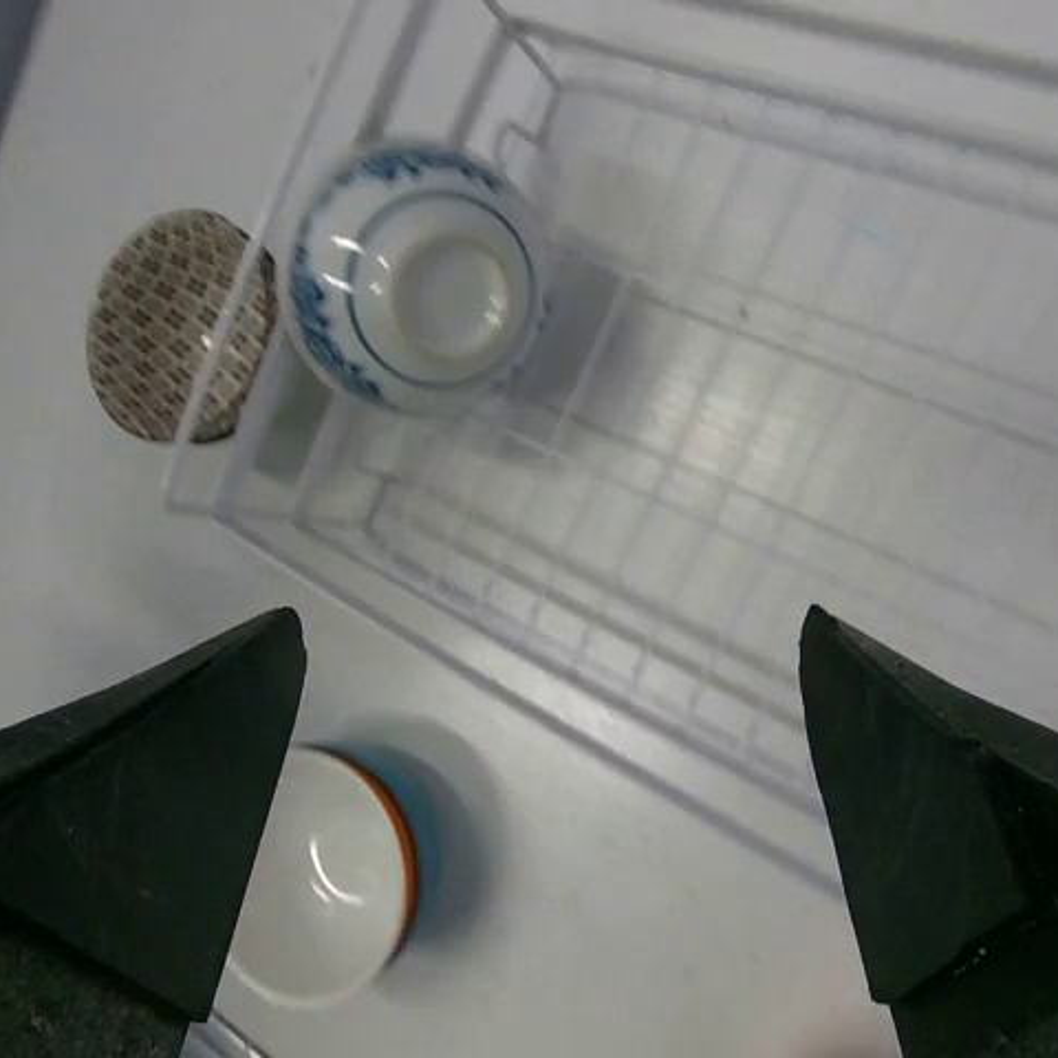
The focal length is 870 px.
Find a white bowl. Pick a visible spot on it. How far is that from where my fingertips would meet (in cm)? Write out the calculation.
Where the fingertips would meet: at (546, 632), depth ~ 14.9 cm
White bowl: at (415, 263), depth ~ 32.0 cm
Ahead = object depth - fingertip depth = 32.0 - 14.9 = 17.1 cm
Right of the fingertips ~ -5.4 cm
Down from the fingertips ~ -11.5 cm
Total distance = sqrt(ahead**2 + right**2 + down**2) = sqrt(17.1**2 + (-5.4)**2 + (-11.5)**2) = 21.3 cm
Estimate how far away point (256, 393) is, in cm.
36.6
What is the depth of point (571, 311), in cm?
43.3
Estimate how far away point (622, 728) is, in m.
0.414
